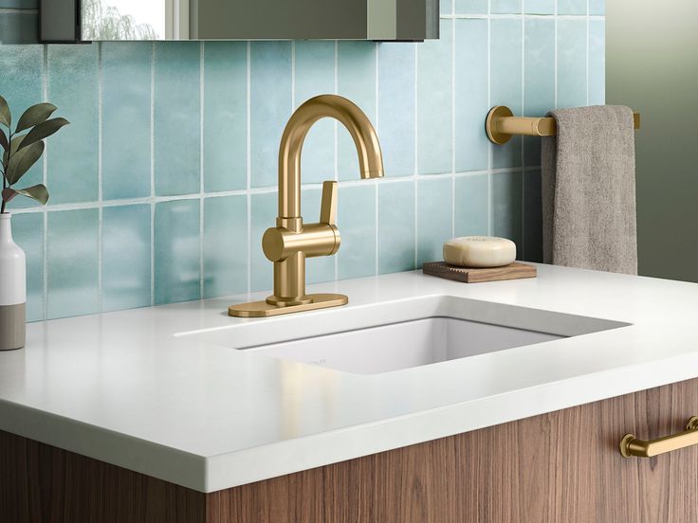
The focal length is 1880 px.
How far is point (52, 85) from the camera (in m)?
1.859
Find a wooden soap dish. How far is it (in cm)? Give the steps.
Pixel: (479, 273)
Endpoints: (422, 271), (536, 273)
Apparent span = √((536 - 422)² + (273 - 271)²) = 114 px
Real span ≈ 12.9 cm
Depth = focal length × real span / apparent span = 1880 × 12.9 / 114 = 212.7 cm
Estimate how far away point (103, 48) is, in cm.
189.0
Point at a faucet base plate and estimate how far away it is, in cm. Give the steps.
Pixel: (287, 309)
Endpoints: (228, 313), (348, 299)
Apparent span = √((348 - 228)² + (313 - 299)²) = 121 px
Real span ≈ 12.5 cm
Depth = focal length × real span / apparent span = 1880 × 12.5 / 121 = 194.2 cm
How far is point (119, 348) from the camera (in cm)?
177.2
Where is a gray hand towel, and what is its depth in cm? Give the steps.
Pixel: (591, 190)
Endpoints: (591, 107), (591, 268)
Apparent span = 268 - 107 = 161 px
Real span ≈ 19.8 cm
Depth = focal length × real span / apparent span = 1880 × 19.8 / 161 = 231.2 cm
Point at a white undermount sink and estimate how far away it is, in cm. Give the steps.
Pixel: (403, 333)
Endpoints: (191, 333), (619, 322)
Apparent span = √((619 - 191)² + (333 - 322)²) = 428 px
Real span ≈ 45.2 cm
Depth = focal length × real span / apparent span = 1880 × 45.2 / 428 = 198.5 cm
